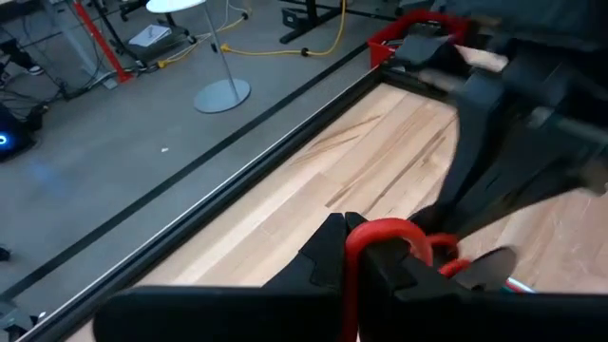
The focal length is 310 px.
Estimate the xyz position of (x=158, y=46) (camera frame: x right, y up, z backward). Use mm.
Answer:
(-1384, 1191, -2843)

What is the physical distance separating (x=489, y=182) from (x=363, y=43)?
2.588 metres

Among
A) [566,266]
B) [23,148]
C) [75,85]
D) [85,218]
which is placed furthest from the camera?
[75,85]

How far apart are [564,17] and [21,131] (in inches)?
117.63

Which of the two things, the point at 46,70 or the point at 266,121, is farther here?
the point at 46,70

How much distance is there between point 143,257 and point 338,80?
2009 millimetres

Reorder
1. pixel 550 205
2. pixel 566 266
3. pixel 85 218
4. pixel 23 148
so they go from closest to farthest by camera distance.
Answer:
pixel 566 266, pixel 550 205, pixel 85 218, pixel 23 148

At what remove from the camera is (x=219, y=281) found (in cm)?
33.5

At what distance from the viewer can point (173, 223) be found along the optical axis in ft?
1.217

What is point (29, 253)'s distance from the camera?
149.8 cm

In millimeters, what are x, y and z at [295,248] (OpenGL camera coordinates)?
(-12, -84, -349)

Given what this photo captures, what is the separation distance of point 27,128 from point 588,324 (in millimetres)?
3162

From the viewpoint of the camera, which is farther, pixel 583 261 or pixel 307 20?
pixel 307 20

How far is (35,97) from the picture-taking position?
266.0 centimetres

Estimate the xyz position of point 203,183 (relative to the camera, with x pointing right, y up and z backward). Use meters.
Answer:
(-0.556, -0.053, -1.658)

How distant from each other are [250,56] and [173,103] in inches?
30.64

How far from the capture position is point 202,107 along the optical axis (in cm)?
216.2

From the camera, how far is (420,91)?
1.665ft

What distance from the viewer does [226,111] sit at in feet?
6.886

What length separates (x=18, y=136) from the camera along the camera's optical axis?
84.80 inches

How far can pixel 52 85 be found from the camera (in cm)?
276.3

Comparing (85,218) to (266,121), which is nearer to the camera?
(85,218)

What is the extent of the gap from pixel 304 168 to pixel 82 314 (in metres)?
0.302
